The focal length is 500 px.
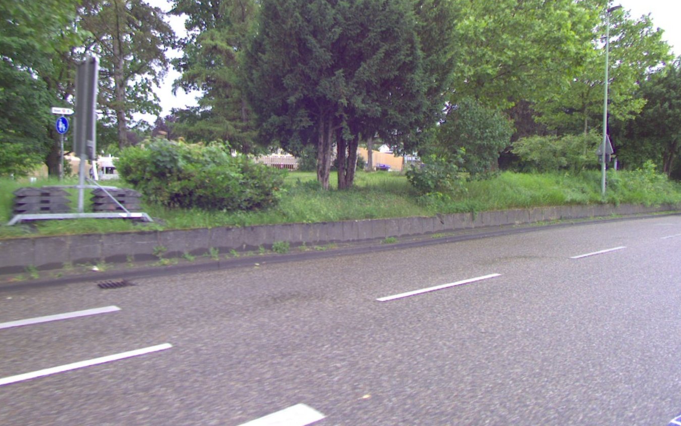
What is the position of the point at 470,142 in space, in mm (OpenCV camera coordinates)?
(4488, -2368, 17993)

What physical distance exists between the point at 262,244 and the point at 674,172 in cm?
3551

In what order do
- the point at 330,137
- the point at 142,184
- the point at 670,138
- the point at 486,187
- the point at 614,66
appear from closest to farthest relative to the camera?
the point at 142,184, the point at 330,137, the point at 486,187, the point at 614,66, the point at 670,138

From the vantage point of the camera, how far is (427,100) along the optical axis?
1427cm

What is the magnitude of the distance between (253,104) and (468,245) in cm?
673

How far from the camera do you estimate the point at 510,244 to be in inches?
508

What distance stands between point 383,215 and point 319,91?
3387mm

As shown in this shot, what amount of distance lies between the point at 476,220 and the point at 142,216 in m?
10.2

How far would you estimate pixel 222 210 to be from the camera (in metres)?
9.77

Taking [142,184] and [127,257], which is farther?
[142,184]

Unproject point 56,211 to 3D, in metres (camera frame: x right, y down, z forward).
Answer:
(-4.58, -0.01, 7.68)

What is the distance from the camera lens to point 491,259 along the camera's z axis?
10.2m

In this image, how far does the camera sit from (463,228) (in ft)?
49.5

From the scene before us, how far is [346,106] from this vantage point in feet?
45.3

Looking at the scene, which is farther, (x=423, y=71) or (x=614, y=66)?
(x=614, y=66)

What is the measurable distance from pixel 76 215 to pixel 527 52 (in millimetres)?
14794

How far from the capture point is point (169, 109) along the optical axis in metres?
38.2

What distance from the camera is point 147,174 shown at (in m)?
9.49

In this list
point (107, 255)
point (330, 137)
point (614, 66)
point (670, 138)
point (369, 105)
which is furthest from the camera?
point (670, 138)

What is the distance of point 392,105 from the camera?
13151mm

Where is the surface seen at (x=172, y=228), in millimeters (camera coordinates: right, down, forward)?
(-2993, 269, 8688)

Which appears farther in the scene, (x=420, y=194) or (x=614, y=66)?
(x=614, y=66)

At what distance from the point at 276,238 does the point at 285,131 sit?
607 centimetres
